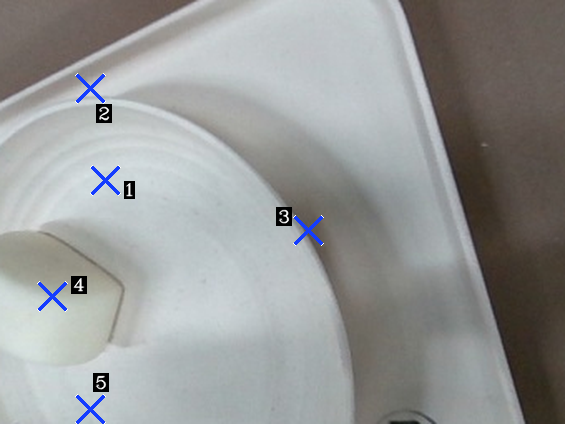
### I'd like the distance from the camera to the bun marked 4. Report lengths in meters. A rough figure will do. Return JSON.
{"estimate_m": 0.25}

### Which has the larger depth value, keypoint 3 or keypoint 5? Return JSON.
{"estimate": "keypoint 5"}

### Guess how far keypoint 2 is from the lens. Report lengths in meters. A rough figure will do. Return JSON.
{"estimate_m": 0.27}

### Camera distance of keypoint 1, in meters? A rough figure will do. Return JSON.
{"estimate_m": 0.26}

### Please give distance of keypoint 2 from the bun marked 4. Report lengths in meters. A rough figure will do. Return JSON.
{"estimate_m": 0.09}

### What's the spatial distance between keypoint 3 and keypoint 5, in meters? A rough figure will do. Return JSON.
{"estimate_m": 0.14}

